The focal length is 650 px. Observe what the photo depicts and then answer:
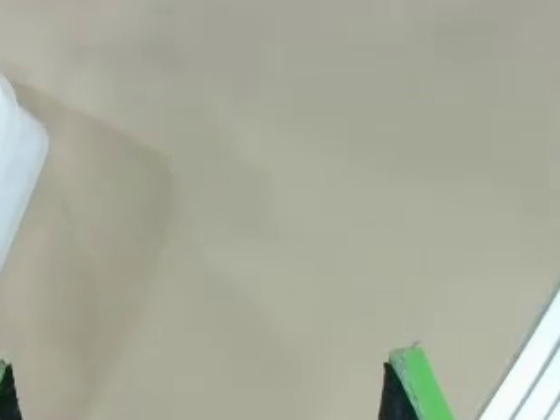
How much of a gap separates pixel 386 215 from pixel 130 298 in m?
0.19

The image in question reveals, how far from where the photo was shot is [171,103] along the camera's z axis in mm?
464

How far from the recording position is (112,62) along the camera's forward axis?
471 millimetres

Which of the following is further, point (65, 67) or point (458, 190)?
point (65, 67)

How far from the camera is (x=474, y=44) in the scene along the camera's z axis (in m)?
0.44

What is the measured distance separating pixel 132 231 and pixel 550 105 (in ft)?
1.03

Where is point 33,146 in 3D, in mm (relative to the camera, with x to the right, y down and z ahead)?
(-174, -45, 439)

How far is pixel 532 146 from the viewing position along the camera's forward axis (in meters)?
0.44

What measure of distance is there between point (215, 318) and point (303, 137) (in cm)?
14.0

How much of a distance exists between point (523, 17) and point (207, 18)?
0.762 feet

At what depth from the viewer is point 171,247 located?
1.503 ft

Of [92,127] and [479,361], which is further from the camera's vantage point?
[92,127]

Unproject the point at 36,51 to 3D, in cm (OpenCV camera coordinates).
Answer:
(-19.0, -12.6, 47.9)

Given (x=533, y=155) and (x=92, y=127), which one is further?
(x=92, y=127)

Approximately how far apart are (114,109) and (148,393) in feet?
0.69

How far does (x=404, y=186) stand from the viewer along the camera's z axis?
444mm

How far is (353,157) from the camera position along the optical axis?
0.45m

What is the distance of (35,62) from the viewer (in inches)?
18.83

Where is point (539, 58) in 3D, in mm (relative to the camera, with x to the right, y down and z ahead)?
(189, -107, 438)

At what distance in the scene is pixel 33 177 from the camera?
451mm

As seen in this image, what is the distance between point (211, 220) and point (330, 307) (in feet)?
0.34
